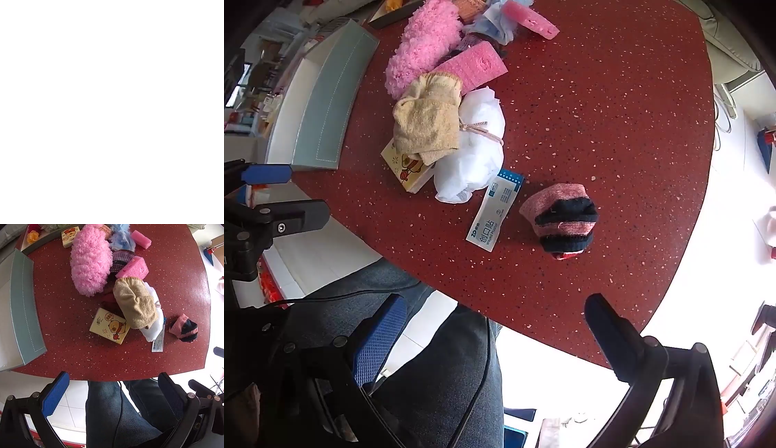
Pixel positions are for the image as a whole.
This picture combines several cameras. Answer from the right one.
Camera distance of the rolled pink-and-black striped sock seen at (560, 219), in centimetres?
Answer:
16.5 centimetres.
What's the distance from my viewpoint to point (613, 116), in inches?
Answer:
7.9 inches.
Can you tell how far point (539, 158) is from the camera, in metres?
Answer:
0.227 metres.
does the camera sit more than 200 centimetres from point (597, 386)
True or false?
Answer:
False.
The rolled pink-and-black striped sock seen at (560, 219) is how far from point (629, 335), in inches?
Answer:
4.5 inches.
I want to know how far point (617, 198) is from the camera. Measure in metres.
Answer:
0.213 metres.
